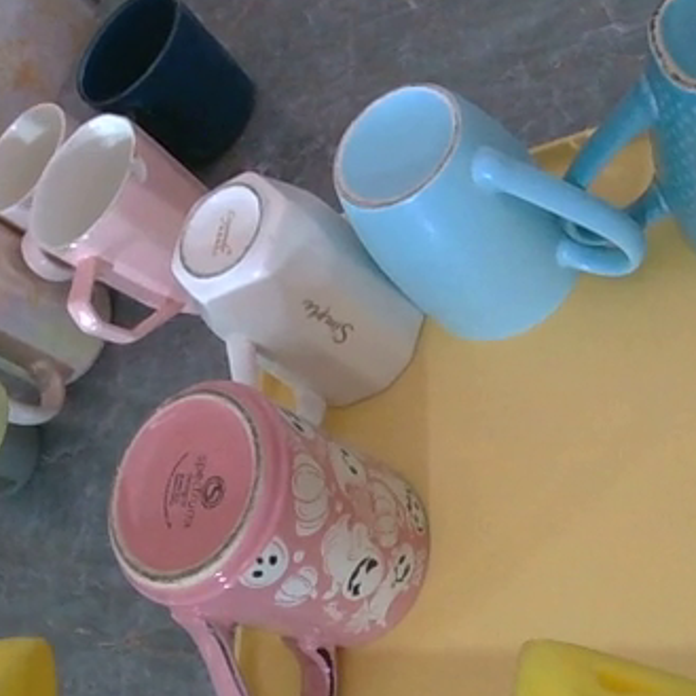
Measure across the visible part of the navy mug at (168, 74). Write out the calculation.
Actual size ~ 11.7 cm
Edge pixels: (99, 28), (244, 124)
Size in the image = sqrt((244 - 99)**2 + (124 - 28)**2) = 174 px
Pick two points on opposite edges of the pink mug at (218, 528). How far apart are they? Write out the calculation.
Actual size ~ 13.2 cm
Edge pixels: (124, 458), (370, 641)
Size in the image = sqrt((370 - 124)**2 + (641 - 458)**2) = 307 px
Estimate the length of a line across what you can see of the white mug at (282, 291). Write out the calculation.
Actual size ~ 12.5 cm
Edge pixels: (204, 197), (368, 396)
Size in the image = sqrt((368 - 204)**2 + (396 - 197)**2) = 258 px
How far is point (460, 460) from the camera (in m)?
0.374
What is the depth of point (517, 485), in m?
0.353
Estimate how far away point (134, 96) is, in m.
0.505
